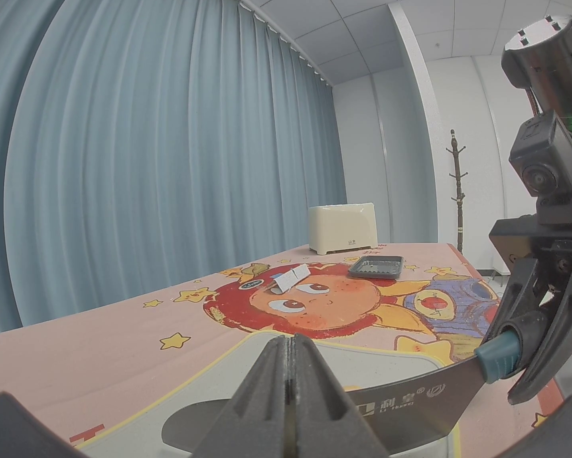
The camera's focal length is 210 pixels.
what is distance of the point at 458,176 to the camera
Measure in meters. Depth: 1.924 m.
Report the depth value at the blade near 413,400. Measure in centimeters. Roughly 6.1 cm from the viewpoint.
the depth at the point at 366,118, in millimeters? 2702 mm.
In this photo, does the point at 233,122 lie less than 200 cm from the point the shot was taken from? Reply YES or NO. YES.
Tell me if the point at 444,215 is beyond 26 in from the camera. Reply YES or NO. YES.
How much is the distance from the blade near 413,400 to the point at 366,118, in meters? Somewhere around 3.325 m.
